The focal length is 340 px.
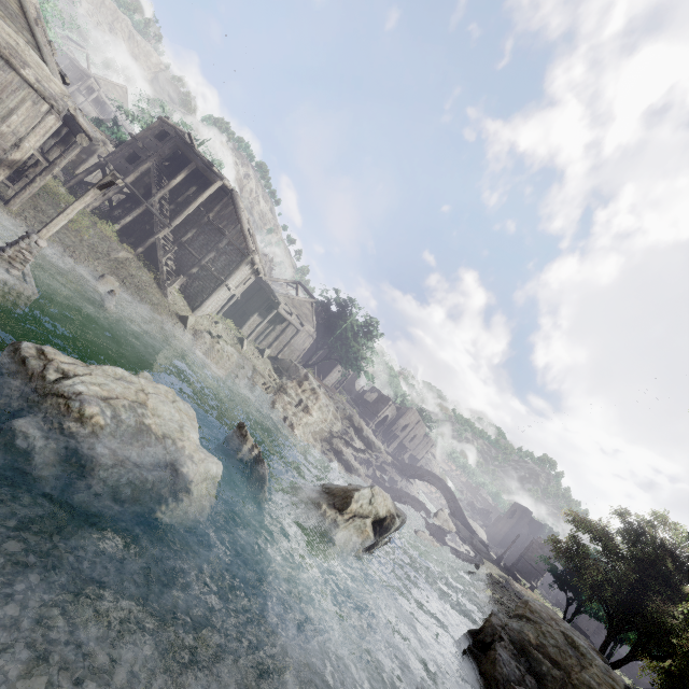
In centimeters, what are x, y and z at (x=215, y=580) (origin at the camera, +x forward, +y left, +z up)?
(882, 329, -605)

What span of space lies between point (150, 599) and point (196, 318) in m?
22.7

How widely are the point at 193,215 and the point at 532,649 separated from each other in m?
33.6

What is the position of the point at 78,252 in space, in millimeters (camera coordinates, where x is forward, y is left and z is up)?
(19406, 15010, 5185)

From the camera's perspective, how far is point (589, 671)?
43.7 ft

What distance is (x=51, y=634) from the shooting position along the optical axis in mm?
5172

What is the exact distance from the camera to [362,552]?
18797 mm

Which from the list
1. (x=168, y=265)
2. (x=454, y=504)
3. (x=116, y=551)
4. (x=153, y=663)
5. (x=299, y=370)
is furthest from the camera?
(x=454, y=504)

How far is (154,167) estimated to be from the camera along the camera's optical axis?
2588cm

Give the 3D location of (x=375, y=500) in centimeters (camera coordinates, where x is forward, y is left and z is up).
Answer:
(1631, -145, -737)

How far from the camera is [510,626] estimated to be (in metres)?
15.6

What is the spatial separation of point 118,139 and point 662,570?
50691 millimetres

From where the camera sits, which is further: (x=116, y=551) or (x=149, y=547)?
(x=149, y=547)

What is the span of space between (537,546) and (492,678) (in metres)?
41.9

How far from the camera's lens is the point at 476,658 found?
44.4ft

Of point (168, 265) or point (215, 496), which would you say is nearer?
point (215, 496)

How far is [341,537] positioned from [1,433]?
12.0 meters

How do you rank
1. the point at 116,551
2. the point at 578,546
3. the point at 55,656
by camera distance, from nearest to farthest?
the point at 55,656
the point at 116,551
the point at 578,546

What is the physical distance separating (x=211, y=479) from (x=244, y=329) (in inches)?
1052

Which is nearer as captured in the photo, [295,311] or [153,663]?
[153,663]

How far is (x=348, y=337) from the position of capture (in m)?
48.7

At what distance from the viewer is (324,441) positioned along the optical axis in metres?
36.8

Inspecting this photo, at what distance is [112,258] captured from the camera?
22.3 meters
